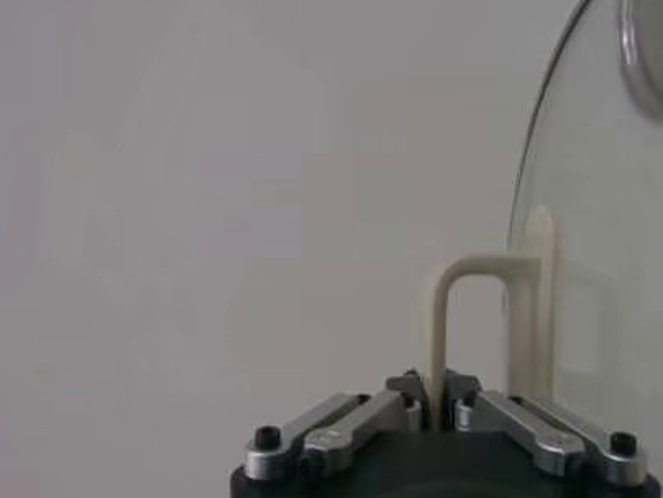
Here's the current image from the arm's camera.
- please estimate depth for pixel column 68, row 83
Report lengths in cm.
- The depth is 65.4 cm.
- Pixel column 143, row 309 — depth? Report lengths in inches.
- I'd estimate 25.8 in.
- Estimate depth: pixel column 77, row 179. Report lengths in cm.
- Roughly 66.1 cm.
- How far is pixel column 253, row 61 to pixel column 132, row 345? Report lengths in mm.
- Straight line: 353 mm.
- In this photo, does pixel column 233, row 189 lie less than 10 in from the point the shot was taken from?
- No
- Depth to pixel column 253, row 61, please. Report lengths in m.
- 0.602 m, roughly.
